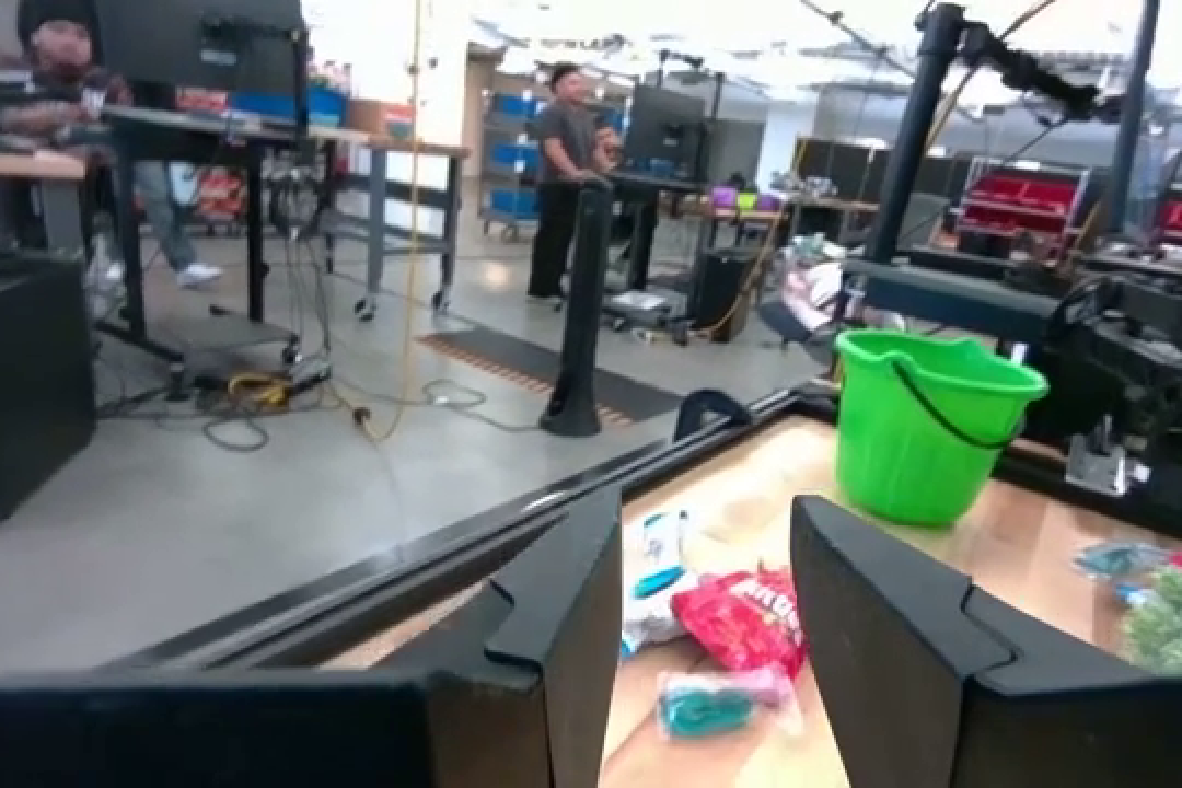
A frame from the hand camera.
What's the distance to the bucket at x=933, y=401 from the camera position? About 20.3 in.
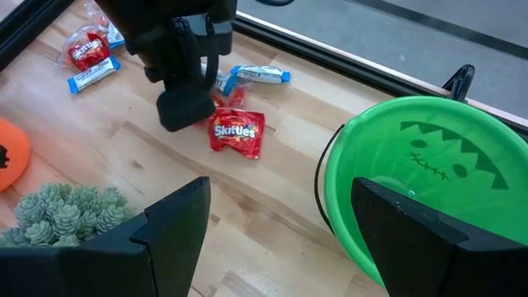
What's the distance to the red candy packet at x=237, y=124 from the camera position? About 15.0 in.
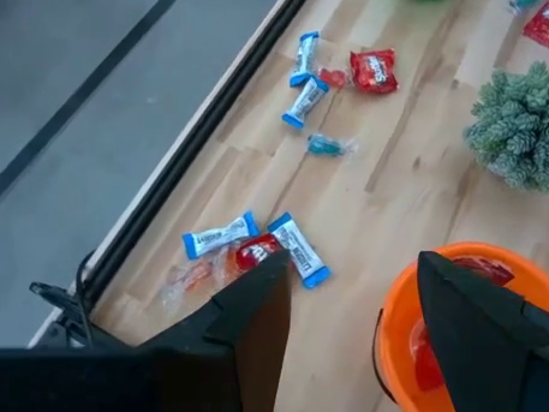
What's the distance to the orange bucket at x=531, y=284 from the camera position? About 13.6 in.
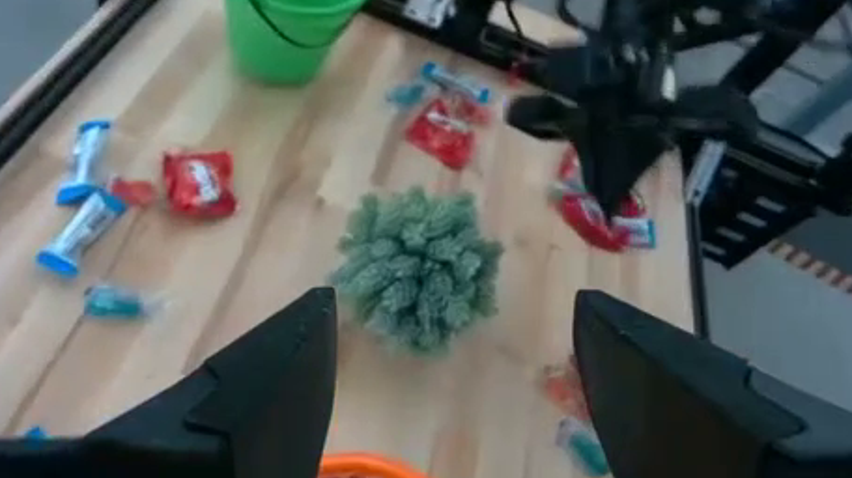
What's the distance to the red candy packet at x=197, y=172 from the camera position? About 23.1 in.
